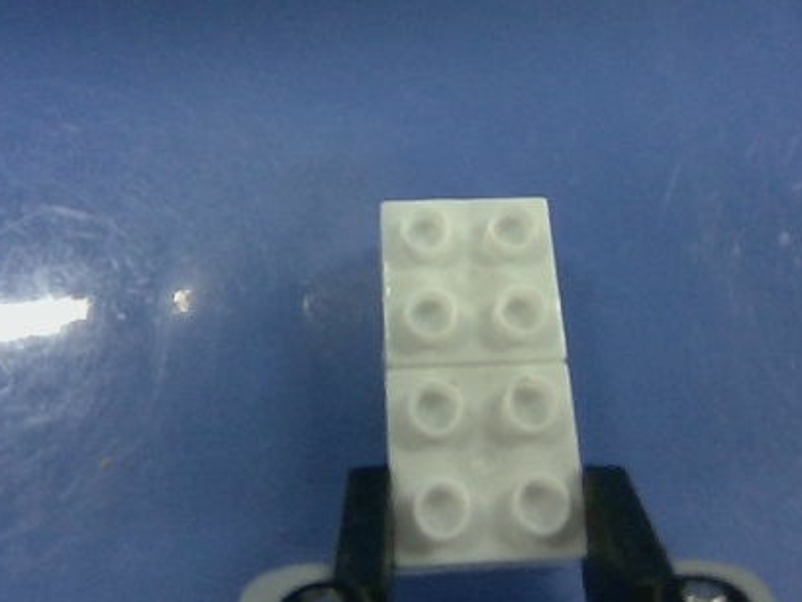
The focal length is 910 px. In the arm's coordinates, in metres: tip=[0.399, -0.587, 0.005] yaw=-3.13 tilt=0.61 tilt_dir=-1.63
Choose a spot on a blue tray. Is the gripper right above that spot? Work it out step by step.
Blue tray: pixel (151, 0)
Spot straight below the gripper: (488, 530)
Offset right in the image ≈ -0.074 m
Offset up in the image ≈ 0.120 m
Image right, in the arm's axes = (cos(yaw), sin(yaw)) = (cos(-3.13), sin(-3.13)) = (-1.000, -0.012)
Image up, in the arm's axes = (-sin(yaw), cos(yaw)) = (0.012, -1.000)
Move = offset right × image right + offset up × image up = -0.074 × (-1.000, -0.012) + 0.120 × (0.012, -1.000) = (0.075, -0.119) m
Target = tip + move = (0.399, -0.587) + (0.075, -0.119) = (0.474, -0.706) m
Distance to move = √(0.075² + (-0.119)²) = 0.141 m
Lined up (within 0.02 m)? 0.141 ≥ 0.02, so no
